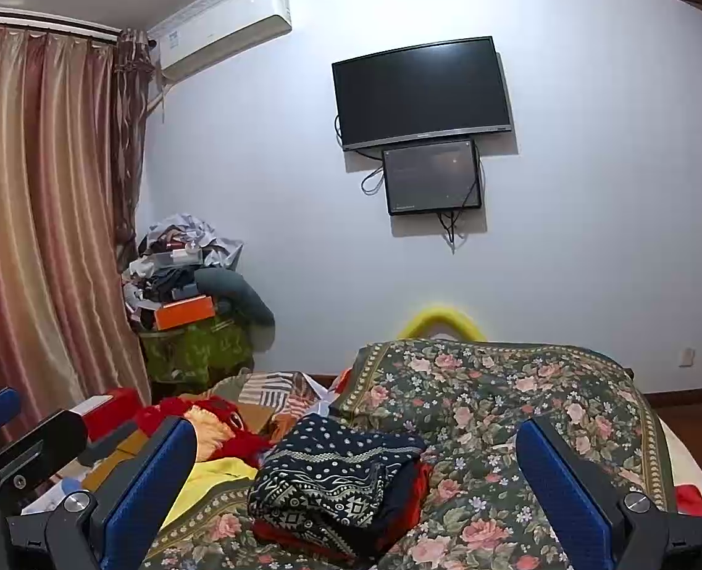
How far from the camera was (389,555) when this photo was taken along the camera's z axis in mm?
416

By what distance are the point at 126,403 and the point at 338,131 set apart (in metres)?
1.454

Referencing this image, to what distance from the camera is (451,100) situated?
142.2 centimetres

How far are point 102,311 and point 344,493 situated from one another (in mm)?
1743

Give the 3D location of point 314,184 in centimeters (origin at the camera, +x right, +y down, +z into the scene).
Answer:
(-17.3, -48.4, 177.8)

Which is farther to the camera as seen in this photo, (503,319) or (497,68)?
(503,319)

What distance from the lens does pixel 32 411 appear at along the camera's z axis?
1188mm

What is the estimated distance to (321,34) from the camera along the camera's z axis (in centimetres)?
160.5

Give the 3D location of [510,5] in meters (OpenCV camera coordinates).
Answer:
(0.715, -1.295, 1.278)

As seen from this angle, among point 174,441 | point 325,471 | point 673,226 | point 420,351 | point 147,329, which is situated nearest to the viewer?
point 174,441

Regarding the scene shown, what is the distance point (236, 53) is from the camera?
178.7 centimetres

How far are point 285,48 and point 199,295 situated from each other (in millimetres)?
1323

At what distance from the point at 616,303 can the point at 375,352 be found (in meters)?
1.204

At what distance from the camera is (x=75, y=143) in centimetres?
154.0

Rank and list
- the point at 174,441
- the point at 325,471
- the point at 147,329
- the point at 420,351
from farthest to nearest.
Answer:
the point at 147,329 > the point at 420,351 > the point at 325,471 > the point at 174,441

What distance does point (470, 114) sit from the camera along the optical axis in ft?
4.623

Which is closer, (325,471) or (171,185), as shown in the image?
(325,471)

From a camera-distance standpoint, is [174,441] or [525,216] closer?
[174,441]

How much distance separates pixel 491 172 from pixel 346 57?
0.871 metres

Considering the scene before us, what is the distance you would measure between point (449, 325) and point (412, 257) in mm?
344

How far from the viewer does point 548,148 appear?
4.536ft

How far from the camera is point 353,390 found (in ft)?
2.773

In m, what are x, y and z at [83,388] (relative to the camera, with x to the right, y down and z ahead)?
(-1.358, 0.492, 1.528)
